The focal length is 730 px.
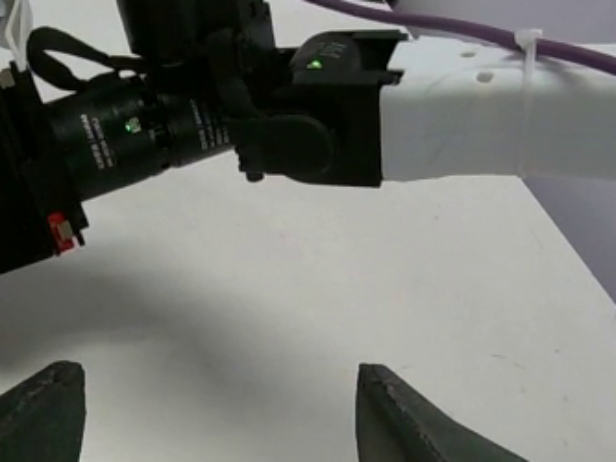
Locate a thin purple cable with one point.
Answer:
(461, 26)

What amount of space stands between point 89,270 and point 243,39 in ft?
0.709

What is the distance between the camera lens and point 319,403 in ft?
1.720

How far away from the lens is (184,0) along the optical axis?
1.148ft

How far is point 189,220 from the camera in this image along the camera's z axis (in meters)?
0.577

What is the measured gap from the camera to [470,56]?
1.179 feet

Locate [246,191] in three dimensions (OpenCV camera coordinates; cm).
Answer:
(-5.4, -3.4, 63.5)

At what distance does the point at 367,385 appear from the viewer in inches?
5.32

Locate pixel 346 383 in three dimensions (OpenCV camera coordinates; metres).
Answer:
(0.029, 0.116, 0.551)

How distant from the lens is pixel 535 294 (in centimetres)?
75.9

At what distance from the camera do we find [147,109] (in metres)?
0.374

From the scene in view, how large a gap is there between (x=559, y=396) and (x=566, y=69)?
41.6 cm

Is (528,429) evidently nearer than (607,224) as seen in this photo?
Yes

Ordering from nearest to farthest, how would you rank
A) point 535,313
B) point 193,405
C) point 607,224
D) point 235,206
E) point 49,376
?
point 49,376 < point 193,405 < point 235,206 < point 535,313 < point 607,224

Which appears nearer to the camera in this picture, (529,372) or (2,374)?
(2,374)

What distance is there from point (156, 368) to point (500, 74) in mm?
280

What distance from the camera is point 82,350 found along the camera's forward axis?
0.454m

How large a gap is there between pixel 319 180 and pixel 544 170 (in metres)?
0.108
